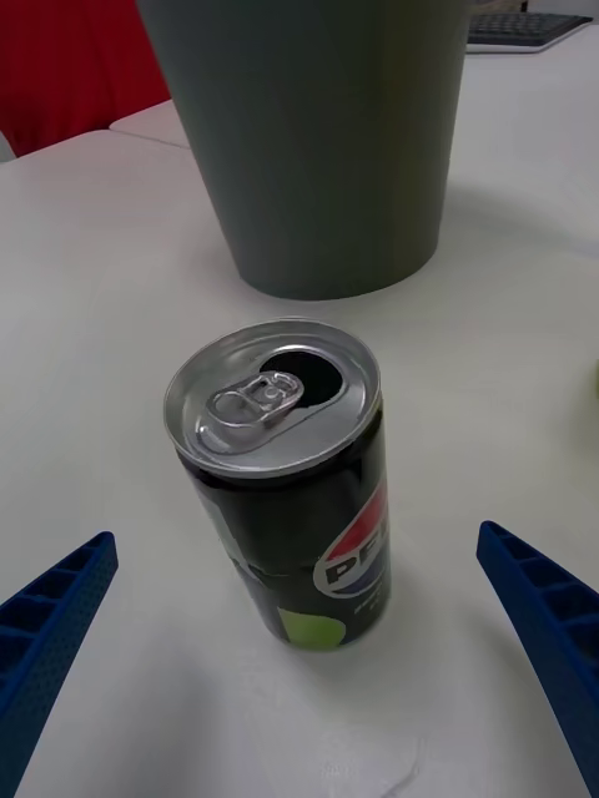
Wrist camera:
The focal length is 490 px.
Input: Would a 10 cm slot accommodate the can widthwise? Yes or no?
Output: yes
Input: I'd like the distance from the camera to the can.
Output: 10.2 cm.
